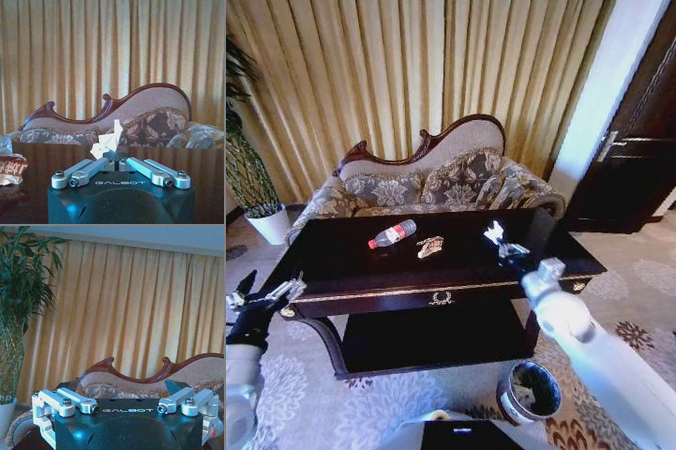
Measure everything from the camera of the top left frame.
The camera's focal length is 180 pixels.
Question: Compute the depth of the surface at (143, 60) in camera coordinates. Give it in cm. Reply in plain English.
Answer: Along the camera's viewing axis, the surface at (143, 60) is 226.7 cm out.

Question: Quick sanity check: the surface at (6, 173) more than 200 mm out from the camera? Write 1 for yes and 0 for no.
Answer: 1

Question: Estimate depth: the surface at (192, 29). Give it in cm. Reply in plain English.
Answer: The depth of the surface at (192, 29) is 221.3 cm.

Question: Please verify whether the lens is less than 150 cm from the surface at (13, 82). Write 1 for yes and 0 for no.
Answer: 0

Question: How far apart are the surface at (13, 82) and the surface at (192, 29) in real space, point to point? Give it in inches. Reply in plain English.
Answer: The 3D distance between the surface at (13, 82) and the surface at (192, 29) comes to 92.3 in.

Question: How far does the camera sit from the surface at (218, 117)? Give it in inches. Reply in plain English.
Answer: Looking through the camera, the surface at (218, 117) is about 89.3 in away.

